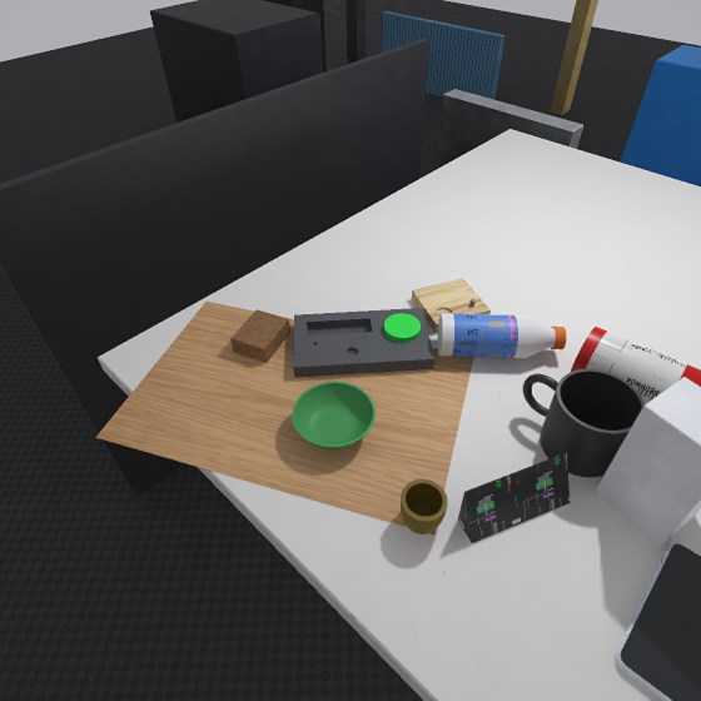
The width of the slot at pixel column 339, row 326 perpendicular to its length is 2.8 centimeters.
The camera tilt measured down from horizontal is 44°.
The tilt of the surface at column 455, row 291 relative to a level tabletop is 0°.
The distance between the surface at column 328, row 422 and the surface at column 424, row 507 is 15.1 centimeters.
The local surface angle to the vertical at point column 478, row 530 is 27°.
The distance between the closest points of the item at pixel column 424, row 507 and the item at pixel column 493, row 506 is 1.4 centimeters.
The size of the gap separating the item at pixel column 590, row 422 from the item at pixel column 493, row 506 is 1.9 centimeters.
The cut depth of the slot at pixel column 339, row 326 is 1.4 centimeters.
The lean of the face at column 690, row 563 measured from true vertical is 90°.
